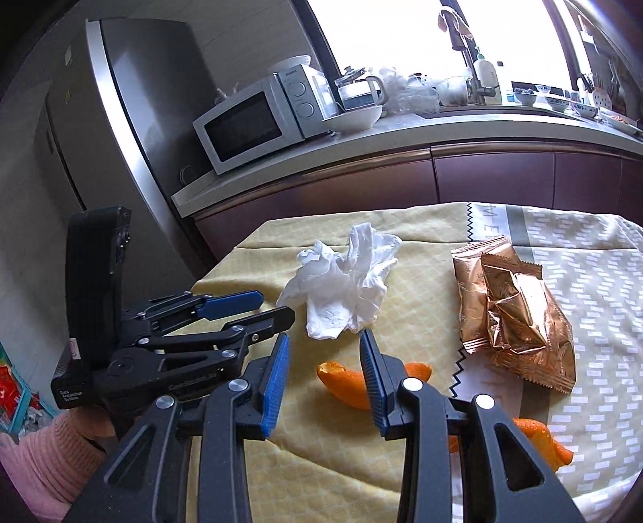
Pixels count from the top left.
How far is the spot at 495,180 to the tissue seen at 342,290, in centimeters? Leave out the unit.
50.9

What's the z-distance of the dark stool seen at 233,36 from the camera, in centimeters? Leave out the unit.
not in frame

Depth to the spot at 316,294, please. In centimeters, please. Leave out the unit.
18.9

